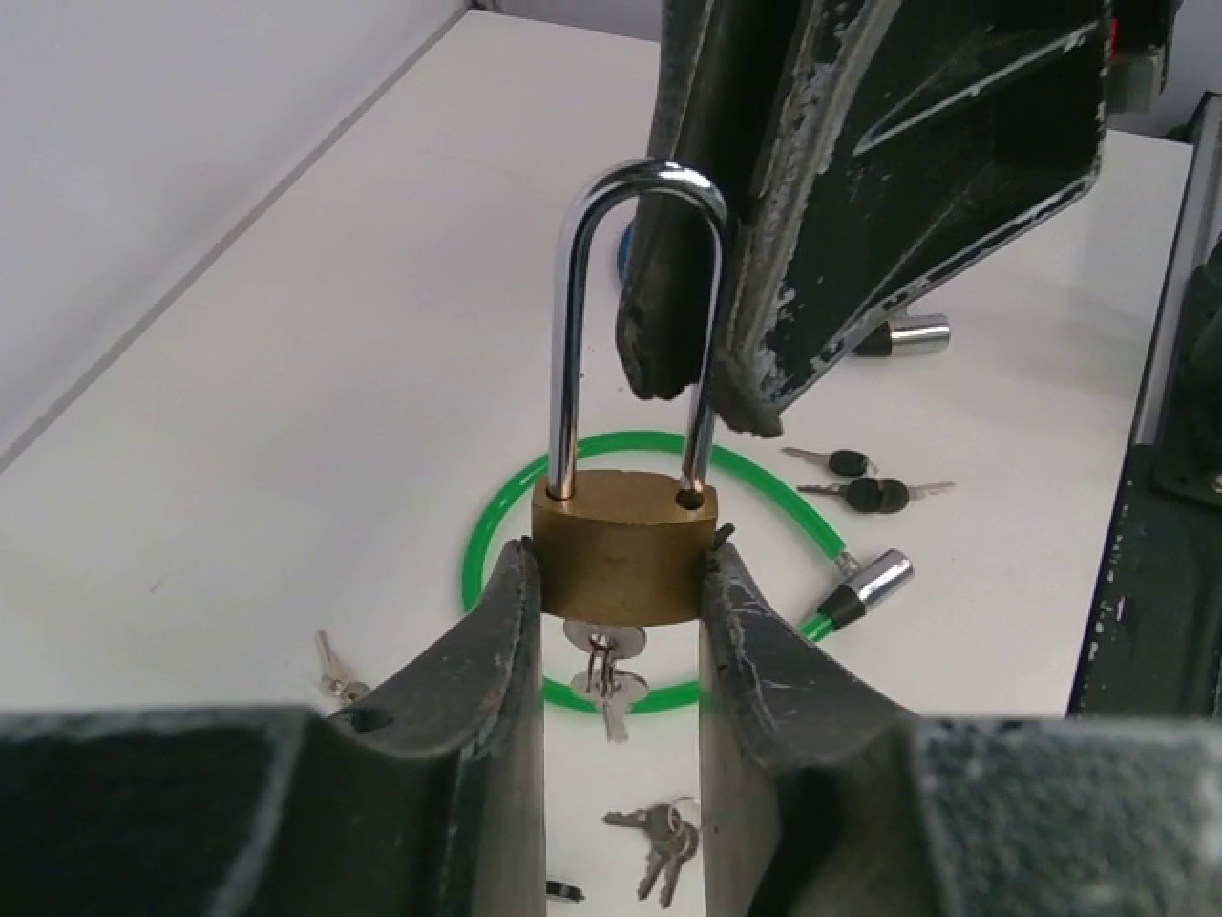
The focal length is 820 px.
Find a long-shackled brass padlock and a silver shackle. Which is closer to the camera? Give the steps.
Long-shackled brass padlock: at (621, 520), depth ≈ 13.2 cm
Silver shackle: at (644, 176), depth ≈ 10.8 cm
Compare the depths: 10.8 < 13.2
Closer: silver shackle
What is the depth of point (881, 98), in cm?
11.2
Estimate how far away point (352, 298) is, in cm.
65.4
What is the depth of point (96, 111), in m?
0.59
